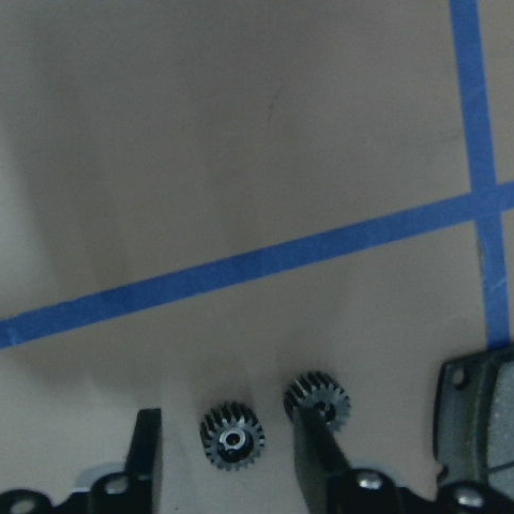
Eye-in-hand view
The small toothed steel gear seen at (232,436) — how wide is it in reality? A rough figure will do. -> 2 centimetres
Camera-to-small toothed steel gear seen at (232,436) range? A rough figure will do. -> 18 centimetres
